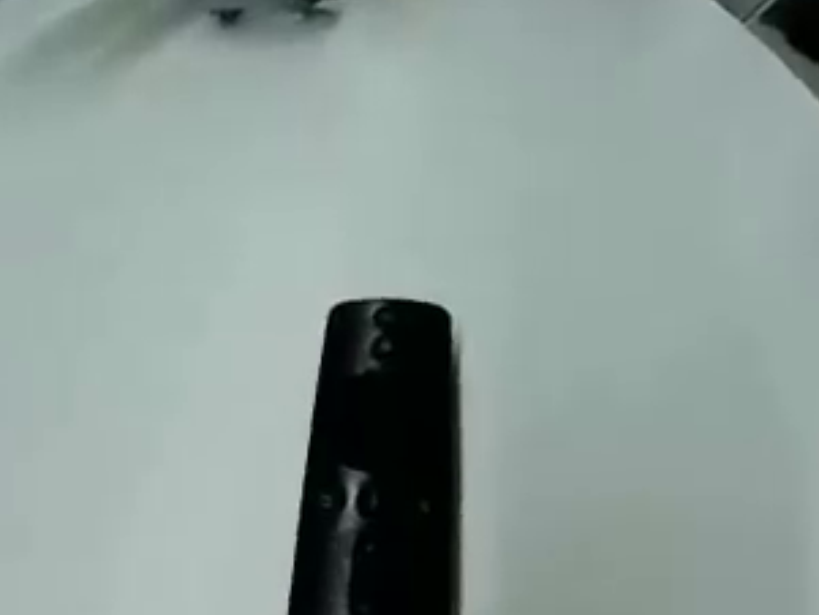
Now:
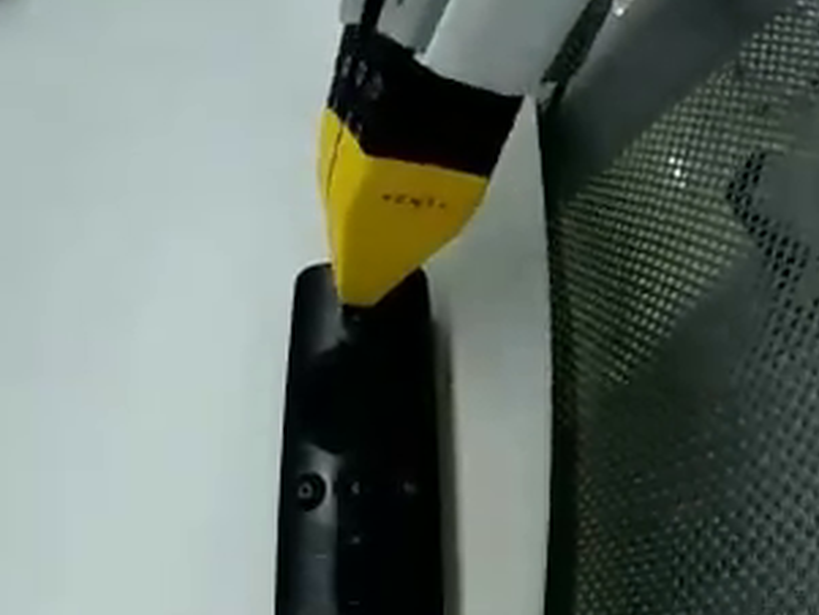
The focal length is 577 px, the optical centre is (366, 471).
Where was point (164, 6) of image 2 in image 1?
[656, 98]
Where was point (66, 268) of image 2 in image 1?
out of view
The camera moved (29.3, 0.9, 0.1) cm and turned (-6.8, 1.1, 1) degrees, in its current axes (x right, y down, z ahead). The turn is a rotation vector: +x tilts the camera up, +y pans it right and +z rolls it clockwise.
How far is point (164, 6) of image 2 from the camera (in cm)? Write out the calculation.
In image 1: (656, 98)
Lens distortion: too large to triangulate
Depth: about 24.4 cm
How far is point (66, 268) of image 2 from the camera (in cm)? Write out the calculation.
In image 1: out of view, so can't triangulate
Depth: about 17.4 cm
